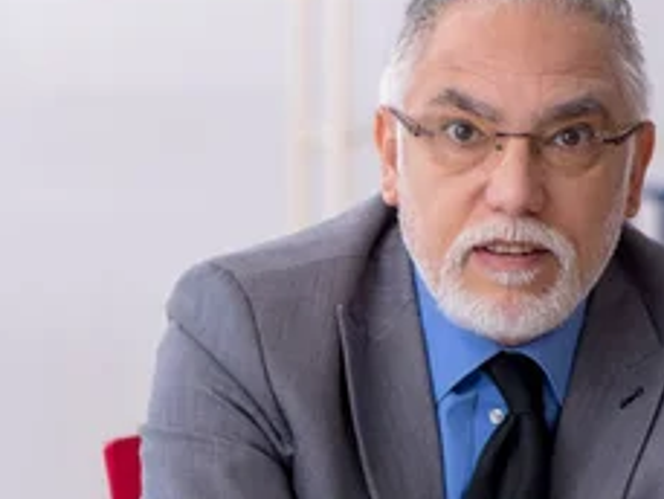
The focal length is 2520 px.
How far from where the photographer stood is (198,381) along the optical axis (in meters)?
2.43

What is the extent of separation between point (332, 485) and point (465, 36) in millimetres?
447

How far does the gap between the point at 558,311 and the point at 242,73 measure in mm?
3108

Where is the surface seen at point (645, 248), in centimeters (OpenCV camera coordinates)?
(32, 0, 257)

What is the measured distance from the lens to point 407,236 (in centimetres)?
249

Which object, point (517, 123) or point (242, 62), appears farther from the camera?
point (242, 62)

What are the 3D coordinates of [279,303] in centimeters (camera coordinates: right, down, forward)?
(-5, 5, 247)

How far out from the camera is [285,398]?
240 centimetres

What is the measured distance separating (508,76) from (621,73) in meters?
0.11

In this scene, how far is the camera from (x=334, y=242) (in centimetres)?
256

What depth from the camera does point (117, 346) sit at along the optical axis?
17.8ft

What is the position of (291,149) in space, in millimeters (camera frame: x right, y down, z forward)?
(-80, -196, 4954)

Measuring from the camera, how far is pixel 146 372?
5.45 m

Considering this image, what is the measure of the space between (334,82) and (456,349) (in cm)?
214

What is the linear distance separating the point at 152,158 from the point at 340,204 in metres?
0.93

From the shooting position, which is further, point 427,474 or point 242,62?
point 242,62

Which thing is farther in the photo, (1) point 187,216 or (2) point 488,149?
(1) point 187,216

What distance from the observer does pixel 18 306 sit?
539 cm

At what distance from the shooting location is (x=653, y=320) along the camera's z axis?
8.20 ft

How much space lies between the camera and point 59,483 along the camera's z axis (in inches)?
214

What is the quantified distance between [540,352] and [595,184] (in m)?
0.18
